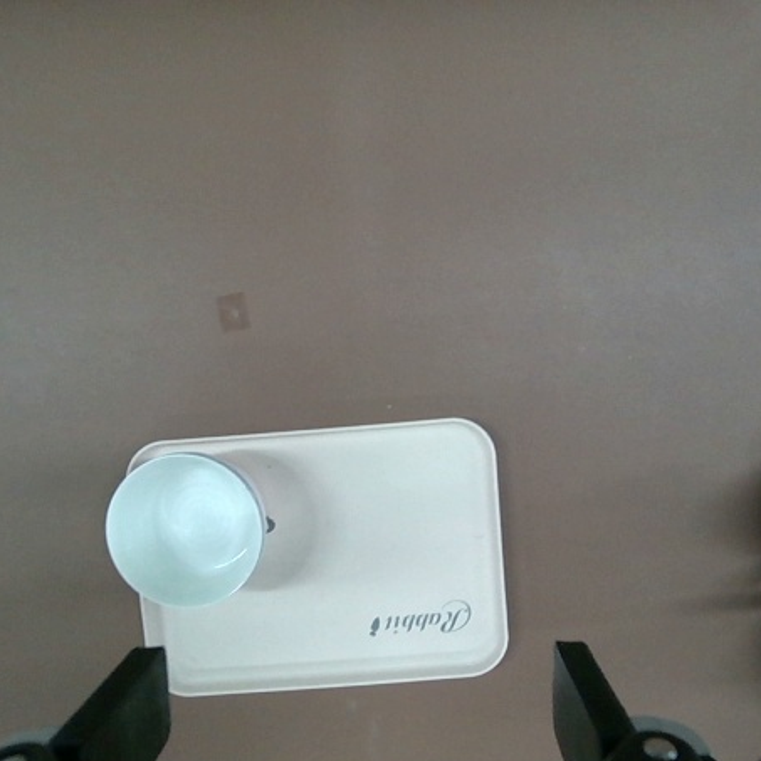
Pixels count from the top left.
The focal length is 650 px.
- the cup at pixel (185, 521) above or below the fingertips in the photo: Above.
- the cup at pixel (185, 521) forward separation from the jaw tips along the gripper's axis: 36.7 cm.
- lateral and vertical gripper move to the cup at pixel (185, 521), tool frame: Left by 17.1 cm / down by 6.2 cm.
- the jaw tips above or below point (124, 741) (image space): Above.
